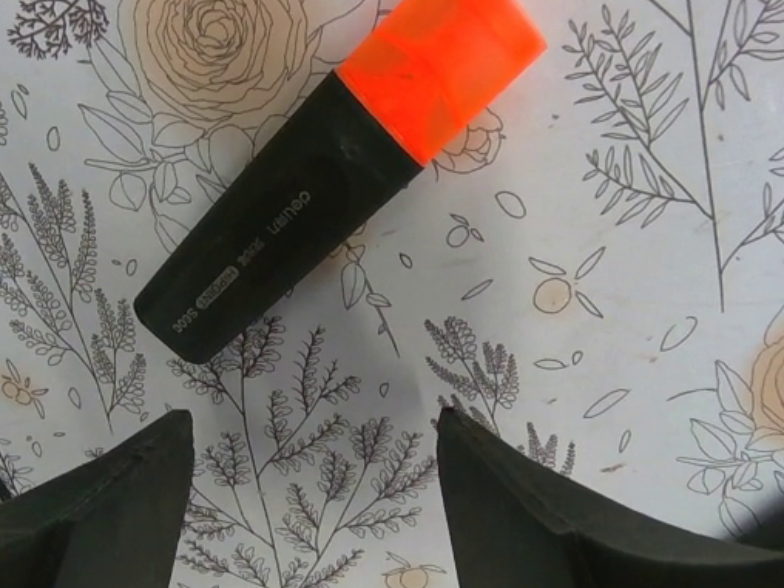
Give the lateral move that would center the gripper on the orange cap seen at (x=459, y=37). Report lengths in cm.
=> My estimate is 2.7 cm to the right.
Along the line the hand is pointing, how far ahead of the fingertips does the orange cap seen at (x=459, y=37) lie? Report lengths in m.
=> 0.036 m ahead.
